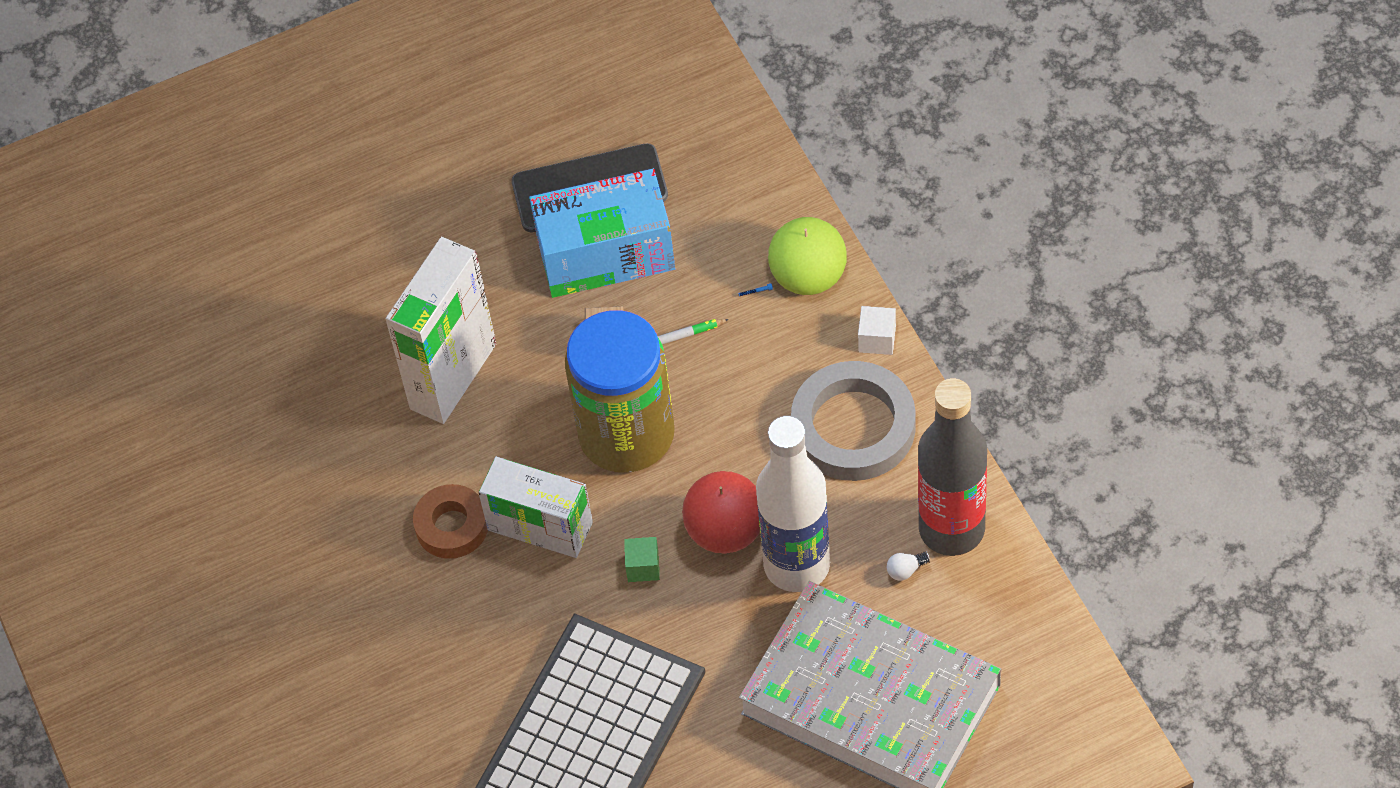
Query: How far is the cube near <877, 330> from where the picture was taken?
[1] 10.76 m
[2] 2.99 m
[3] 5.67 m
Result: [2] 2.99 m
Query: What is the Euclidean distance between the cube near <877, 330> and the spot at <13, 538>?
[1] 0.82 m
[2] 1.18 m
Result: [1] 0.82 m
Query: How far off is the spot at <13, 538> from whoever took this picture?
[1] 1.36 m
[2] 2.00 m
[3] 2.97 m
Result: [3] 2.97 m
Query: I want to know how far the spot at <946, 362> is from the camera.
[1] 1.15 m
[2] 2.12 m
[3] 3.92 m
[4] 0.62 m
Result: [3] 3.92 m
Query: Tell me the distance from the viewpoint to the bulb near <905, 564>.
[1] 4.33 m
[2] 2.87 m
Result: [2] 2.87 m
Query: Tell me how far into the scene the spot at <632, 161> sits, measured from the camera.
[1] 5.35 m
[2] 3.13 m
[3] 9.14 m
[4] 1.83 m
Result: [2] 3.13 m
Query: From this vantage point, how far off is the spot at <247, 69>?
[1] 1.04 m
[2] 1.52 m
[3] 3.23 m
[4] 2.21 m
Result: [3] 3.23 m
